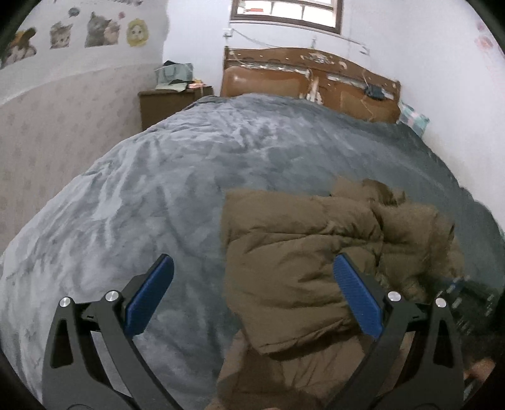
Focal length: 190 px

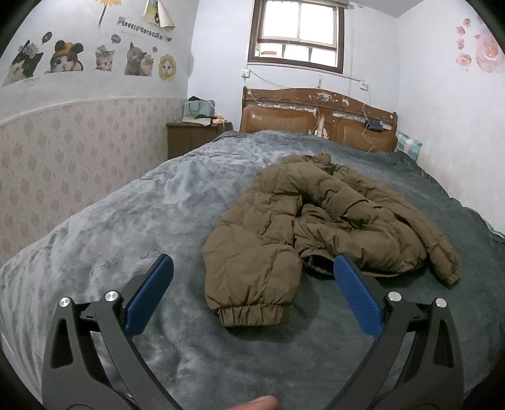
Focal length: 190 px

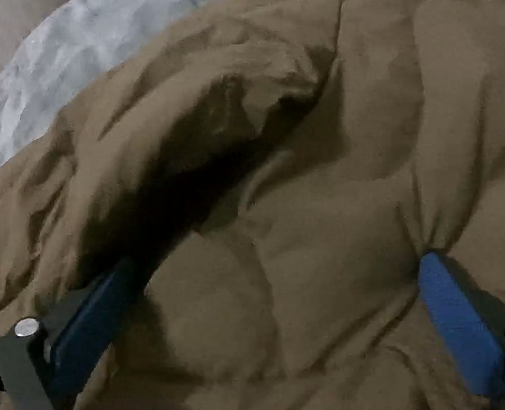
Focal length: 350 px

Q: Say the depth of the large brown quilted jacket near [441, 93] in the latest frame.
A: 11 cm.
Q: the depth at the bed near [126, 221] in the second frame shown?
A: I'd say 40 cm.
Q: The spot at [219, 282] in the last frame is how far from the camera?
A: I'd say 11 cm.
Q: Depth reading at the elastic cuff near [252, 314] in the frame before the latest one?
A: 20 cm, roughly.
